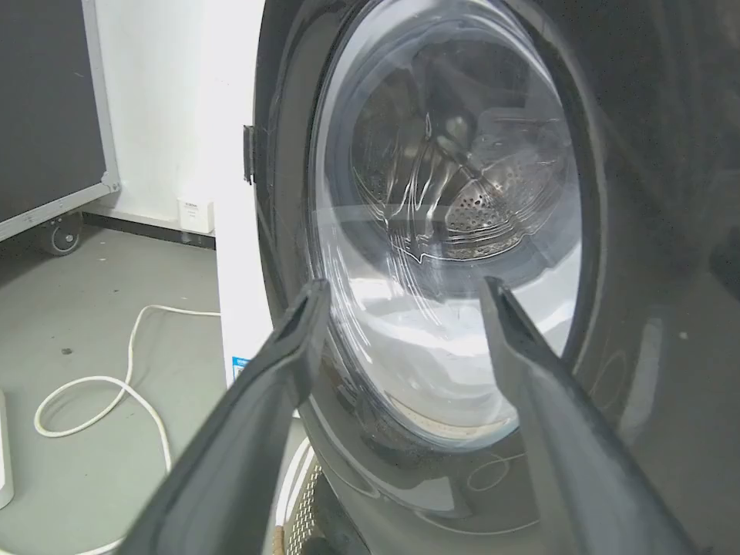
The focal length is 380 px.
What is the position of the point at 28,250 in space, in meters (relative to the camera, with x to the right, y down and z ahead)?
(-0.935, -0.073, 1.096)

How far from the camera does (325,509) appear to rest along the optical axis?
19.16 inches

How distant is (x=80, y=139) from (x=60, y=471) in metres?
0.800

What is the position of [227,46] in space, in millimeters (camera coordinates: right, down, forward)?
(-146, -237, 392)

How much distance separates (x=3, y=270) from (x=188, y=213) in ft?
1.481

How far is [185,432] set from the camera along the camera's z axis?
646 mm

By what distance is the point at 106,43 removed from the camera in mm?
951

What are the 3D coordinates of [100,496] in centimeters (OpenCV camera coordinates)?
(-37.5, 30.6, 55.3)

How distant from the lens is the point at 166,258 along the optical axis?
1120mm

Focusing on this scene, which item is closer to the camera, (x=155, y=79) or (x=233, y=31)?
(x=233, y=31)

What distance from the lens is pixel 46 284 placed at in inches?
38.32

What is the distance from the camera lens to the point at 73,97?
3.082 feet

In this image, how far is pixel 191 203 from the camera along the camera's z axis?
1.118 m

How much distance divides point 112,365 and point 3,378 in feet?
0.571

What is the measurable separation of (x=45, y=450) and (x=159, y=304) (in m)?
0.385

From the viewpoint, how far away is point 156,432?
64.5 cm

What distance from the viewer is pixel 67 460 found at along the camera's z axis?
0.595m

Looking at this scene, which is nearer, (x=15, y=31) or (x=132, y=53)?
(x=15, y=31)

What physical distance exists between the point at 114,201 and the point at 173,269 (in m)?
0.319

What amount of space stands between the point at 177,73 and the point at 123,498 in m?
0.914

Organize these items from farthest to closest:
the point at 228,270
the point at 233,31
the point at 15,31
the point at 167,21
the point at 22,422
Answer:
the point at 167,21
the point at 15,31
the point at 22,422
the point at 228,270
the point at 233,31

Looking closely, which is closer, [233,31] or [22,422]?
[233,31]

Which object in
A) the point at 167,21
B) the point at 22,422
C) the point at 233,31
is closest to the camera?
the point at 233,31
